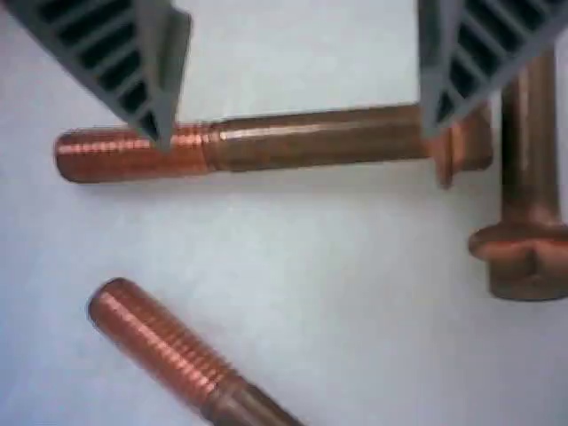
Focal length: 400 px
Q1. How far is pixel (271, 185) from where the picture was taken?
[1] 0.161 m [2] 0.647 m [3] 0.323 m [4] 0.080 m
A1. [1] 0.161 m

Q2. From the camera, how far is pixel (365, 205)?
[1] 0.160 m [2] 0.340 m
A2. [1] 0.160 m

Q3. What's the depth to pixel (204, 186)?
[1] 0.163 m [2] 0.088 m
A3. [1] 0.163 m

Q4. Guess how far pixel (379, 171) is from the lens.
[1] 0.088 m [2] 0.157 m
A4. [2] 0.157 m

